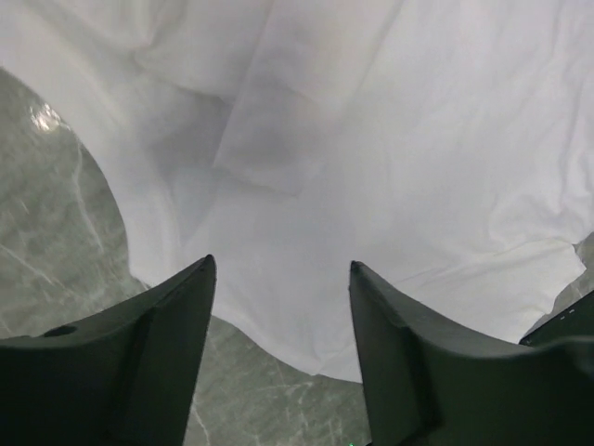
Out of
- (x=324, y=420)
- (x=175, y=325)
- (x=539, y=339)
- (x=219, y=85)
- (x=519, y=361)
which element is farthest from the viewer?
(x=539, y=339)

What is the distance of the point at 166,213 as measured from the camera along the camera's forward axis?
20.7 cm

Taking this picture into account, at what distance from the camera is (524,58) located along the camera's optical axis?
0.228 meters

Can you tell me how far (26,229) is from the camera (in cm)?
19.1

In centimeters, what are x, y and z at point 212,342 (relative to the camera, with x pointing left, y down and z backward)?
(5.8, 8.1, -25.2)

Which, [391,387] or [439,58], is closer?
[391,387]

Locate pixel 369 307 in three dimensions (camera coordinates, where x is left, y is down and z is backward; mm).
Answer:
(-22, 24, -109)

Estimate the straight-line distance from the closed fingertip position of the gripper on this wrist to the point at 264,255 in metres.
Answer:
0.087

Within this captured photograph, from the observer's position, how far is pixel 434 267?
0.918 feet

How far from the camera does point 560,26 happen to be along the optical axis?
226 millimetres

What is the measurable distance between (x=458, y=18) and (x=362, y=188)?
111mm

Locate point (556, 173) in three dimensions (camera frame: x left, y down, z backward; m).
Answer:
(-0.200, -0.040, -0.275)

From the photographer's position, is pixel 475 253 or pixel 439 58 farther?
pixel 475 253

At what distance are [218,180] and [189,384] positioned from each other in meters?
0.120

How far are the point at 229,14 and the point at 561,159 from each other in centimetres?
25.8

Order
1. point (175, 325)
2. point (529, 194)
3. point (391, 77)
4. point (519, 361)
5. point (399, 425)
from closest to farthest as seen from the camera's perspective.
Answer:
point (519, 361) → point (399, 425) → point (175, 325) → point (391, 77) → point (529, 194)

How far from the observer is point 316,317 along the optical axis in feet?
0.879

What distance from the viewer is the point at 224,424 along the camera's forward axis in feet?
0.943

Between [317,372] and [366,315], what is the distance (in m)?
0.199

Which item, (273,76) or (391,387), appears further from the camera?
(273,76)

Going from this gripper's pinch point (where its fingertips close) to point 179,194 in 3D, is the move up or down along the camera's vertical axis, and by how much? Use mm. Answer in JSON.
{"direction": "up", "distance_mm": 35}

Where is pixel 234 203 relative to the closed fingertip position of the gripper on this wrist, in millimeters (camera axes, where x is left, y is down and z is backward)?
(30, -31, -66)

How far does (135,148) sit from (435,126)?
7.09 inches

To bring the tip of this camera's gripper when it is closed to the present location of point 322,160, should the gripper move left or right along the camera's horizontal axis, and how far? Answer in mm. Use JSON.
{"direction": "right", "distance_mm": 22}

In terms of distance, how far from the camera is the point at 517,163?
261mm

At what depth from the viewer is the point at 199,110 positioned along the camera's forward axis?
0.622 ft

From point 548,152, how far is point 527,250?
83 mm
